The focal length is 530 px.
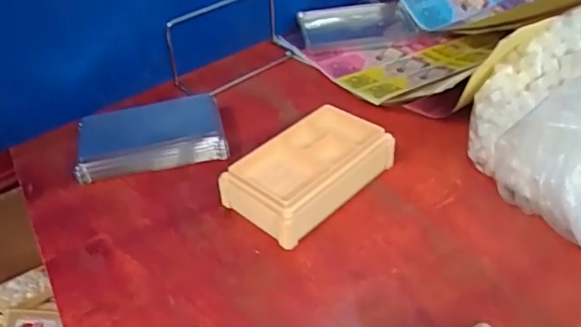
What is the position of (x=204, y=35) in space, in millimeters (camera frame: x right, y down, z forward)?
(-103, -154, 645)

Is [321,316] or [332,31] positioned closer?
[321,316]

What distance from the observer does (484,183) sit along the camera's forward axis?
1.560ft

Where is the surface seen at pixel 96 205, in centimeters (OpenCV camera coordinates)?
(-17.0, 3.6, 46.7)

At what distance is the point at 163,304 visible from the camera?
0.389 m

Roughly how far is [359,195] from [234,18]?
312mm

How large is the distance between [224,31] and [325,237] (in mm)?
343

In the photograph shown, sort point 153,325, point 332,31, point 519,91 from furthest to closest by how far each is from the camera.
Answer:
point 332,31 → point 519,91 → point 153,325

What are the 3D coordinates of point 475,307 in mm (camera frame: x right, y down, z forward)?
(131, 101, 378)

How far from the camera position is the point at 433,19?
0.691m

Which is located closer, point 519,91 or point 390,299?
point 390,299

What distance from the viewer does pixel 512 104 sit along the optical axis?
0.480 metres

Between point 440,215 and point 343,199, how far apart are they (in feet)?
0.270

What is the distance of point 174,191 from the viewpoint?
485 mm

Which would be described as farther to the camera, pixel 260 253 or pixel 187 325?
pixel 260 253

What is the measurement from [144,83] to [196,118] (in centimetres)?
14.1

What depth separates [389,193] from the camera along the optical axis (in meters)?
0.472

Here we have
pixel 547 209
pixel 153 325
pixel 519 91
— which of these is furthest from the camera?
pixel 519 91

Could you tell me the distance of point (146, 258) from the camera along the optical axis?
424 mm

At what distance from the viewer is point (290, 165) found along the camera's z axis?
1.482 ft

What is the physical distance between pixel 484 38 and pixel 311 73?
20.9 cm

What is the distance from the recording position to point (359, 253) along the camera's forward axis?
0.413m

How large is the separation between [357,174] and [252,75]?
0.234 metres
